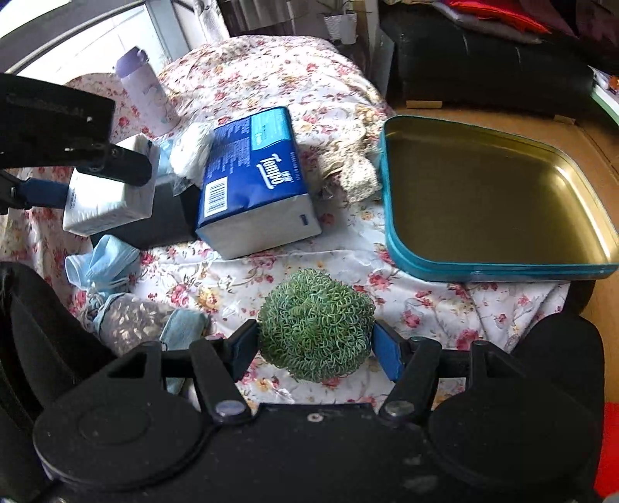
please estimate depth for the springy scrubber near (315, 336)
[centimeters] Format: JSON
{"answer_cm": 11.9}
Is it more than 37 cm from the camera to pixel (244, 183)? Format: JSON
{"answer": false}
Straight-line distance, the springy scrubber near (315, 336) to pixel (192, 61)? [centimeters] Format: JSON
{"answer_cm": 79.5}
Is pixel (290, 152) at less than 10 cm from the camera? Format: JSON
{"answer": false}
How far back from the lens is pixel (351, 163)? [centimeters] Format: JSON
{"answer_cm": 26.4}
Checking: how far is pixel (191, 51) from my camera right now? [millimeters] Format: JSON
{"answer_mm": 647}
